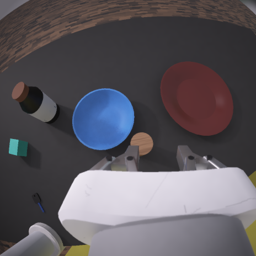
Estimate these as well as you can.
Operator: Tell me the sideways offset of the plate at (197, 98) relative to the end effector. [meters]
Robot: 0.101 m right, more or less.
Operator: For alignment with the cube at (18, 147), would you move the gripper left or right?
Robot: Hmm, left.
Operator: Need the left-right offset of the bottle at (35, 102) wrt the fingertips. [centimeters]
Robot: 19.1 cm left to line up with the bottle at (35, 102).
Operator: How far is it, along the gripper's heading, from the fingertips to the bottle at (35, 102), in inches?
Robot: Still 2.9 in.
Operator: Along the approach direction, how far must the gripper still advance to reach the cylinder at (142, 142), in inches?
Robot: 2.1 in along the approach axis.
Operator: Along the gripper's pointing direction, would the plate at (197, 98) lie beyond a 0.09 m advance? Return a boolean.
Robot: True
